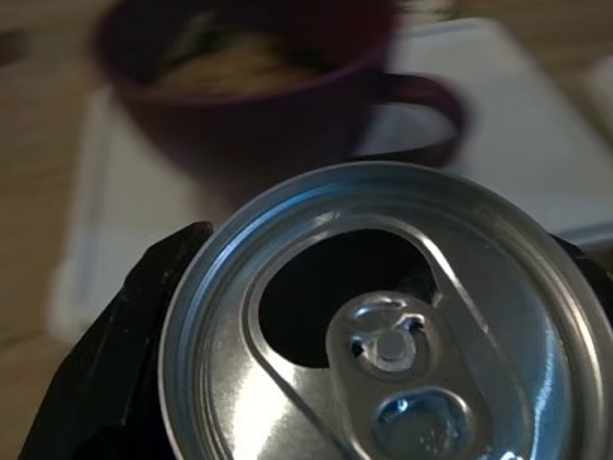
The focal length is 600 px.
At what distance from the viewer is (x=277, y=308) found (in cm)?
7.1

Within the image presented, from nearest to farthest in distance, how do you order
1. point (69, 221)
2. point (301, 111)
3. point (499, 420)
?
point (499, 420) → point (301, 111) → point (69, 221)

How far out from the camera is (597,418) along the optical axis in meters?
0.063

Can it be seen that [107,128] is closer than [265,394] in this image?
No

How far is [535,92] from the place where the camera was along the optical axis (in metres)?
0.257

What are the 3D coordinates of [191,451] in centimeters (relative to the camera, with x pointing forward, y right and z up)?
(6.3, -1.2, -2.2)

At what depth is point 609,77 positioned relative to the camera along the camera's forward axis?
0.855 feet

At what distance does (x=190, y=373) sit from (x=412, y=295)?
0.027 metres

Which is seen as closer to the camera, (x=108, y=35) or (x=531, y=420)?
(x=531, y=420)

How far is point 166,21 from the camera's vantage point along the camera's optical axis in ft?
0.712

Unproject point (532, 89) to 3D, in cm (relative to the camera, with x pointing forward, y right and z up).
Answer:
(25.8, 10.0, 6.2)

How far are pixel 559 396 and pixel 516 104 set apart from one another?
0.211 meters

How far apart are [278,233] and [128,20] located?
0.159 metres

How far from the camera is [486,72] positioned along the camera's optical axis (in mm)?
274

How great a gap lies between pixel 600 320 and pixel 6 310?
247 millimetres

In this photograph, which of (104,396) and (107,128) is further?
(107,128)

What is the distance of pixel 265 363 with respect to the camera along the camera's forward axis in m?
0.068

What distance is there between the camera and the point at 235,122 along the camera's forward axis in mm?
160

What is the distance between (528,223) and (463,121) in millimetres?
108

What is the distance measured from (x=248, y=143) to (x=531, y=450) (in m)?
0.124

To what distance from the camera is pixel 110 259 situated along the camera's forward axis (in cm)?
21.7

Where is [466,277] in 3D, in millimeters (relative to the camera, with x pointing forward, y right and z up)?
(72, 19, -6)

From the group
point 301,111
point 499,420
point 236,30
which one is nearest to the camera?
point 499,420
